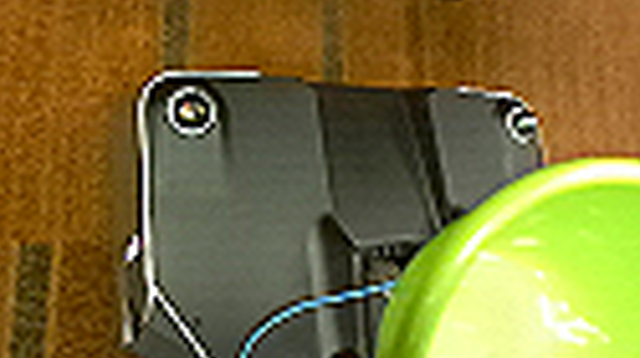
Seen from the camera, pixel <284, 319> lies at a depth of 507 millimeters.
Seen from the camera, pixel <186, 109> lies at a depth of 506 millimeters.
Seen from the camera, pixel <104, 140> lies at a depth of 746 millimeters.
